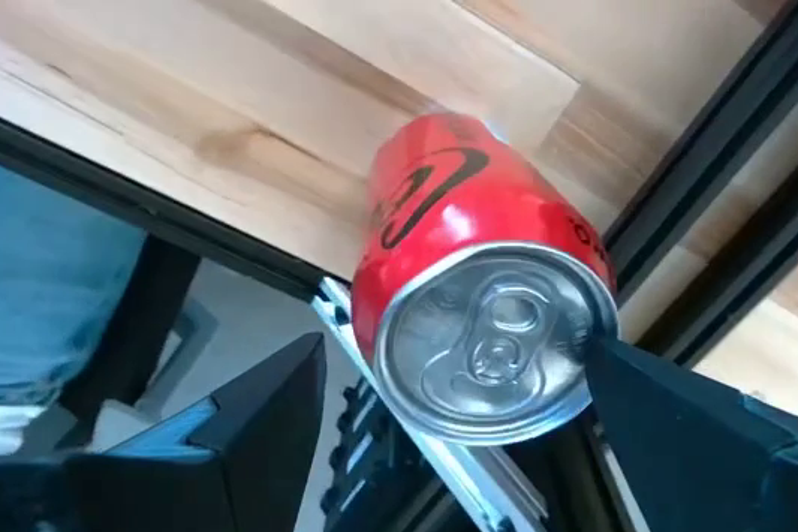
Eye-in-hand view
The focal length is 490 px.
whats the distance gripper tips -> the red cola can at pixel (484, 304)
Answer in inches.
0.5in
